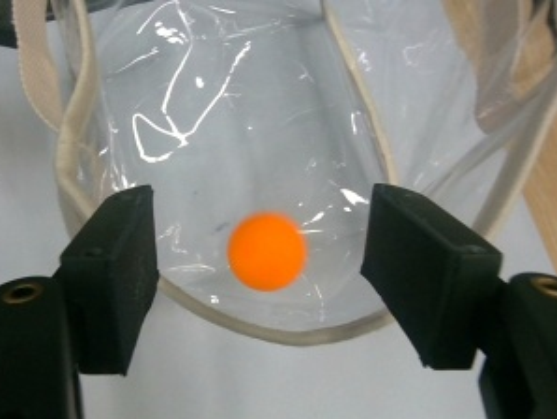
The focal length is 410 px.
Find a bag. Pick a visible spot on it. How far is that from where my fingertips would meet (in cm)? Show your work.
Where the fingertips would meet: at (265, 248), depth ≈ 11.2 cm
Bag: at (258, 105), depth ≈ 35.5 cm
Forward = object depth − fingertip depth = 35.5 − 11.2 = 24.3 cm
Right of the fingertips ≈ 1.4 cm
Down from the fingertips ≈ -11.0 cm
Distance = √(forward² + right² + down²) = √(24.3² + 1.4² + (-11.0)²) = 26.7 cm
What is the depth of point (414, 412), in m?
0.29
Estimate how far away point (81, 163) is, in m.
0.12
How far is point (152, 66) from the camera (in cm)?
36.8
